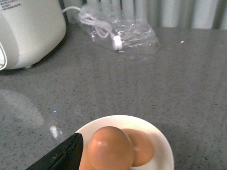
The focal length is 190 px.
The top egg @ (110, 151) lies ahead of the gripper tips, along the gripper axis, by 1.8 inches.
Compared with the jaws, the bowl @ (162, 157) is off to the right.
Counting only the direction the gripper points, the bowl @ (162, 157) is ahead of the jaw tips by 2.8 inches.
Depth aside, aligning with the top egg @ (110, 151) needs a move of 1.4 inches to the left and 2.2 inches down.
